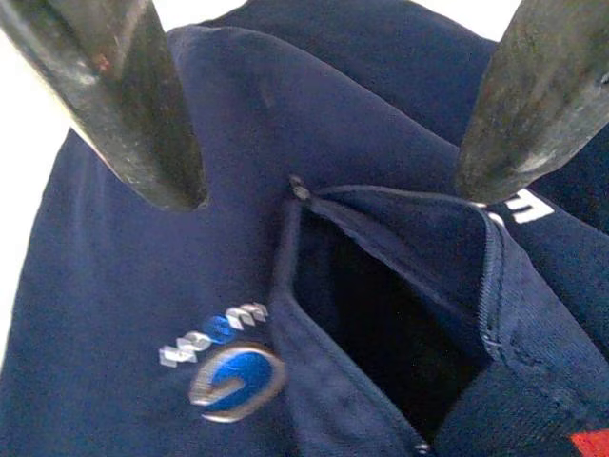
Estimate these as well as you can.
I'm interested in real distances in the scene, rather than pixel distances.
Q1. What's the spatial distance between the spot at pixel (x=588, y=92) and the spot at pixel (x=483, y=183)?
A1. around 2.9 centimetres

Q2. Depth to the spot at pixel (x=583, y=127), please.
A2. around 6.6 centimetres

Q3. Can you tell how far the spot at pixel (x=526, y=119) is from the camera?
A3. around 7.2 centimetres

